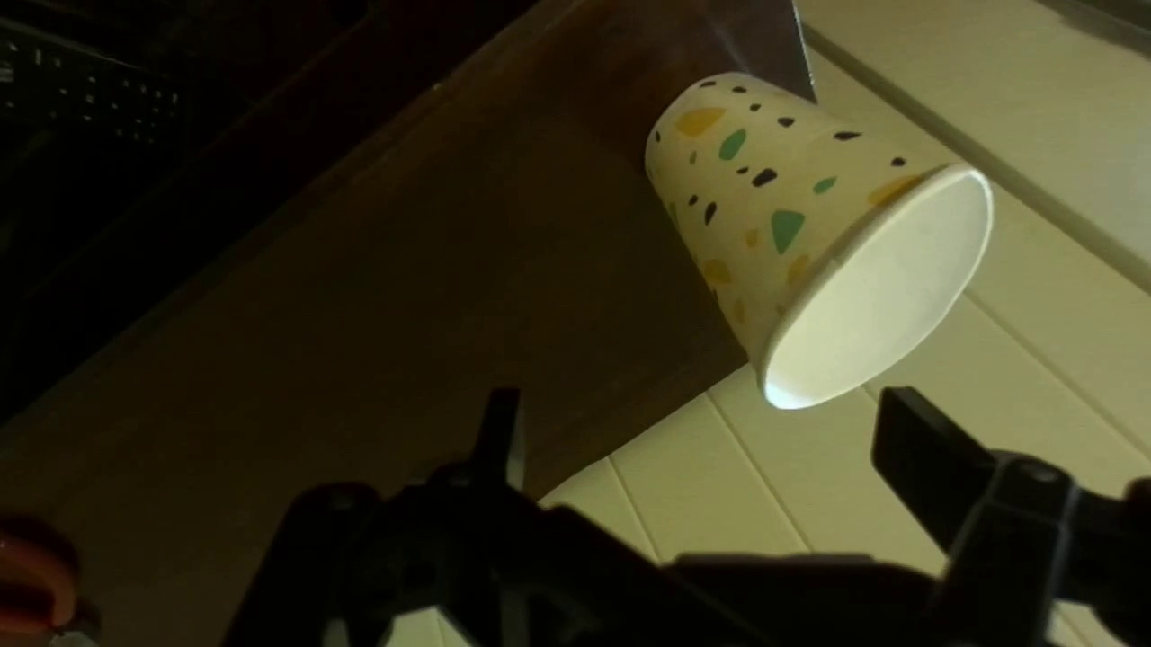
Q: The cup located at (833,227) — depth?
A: about 19.9 centimetres
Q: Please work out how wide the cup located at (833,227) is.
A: about 8.0 centimetres
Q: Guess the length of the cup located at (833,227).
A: about 11.5 centimetres
